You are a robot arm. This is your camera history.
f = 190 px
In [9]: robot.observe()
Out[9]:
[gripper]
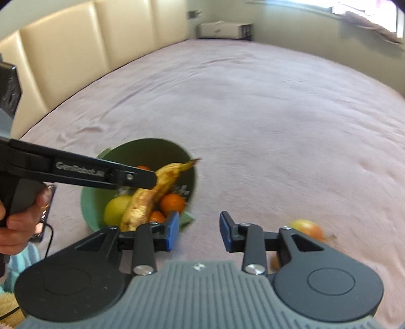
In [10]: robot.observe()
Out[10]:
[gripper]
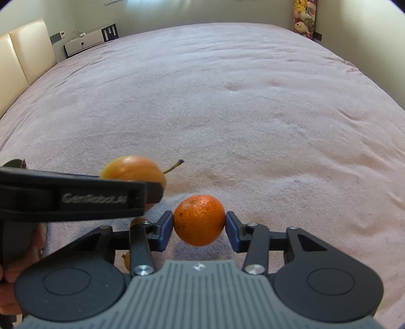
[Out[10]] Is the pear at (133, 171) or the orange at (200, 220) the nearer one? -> The orange is nearer the lens.
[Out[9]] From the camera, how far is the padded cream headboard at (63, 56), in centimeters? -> Approximately 66.2 cm.
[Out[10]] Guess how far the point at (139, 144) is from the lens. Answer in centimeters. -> Close to 29.3 cm.
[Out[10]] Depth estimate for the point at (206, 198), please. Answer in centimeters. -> 14.2 cm, roughly.
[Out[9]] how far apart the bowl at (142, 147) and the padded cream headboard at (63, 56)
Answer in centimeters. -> I get 88.3 cm.
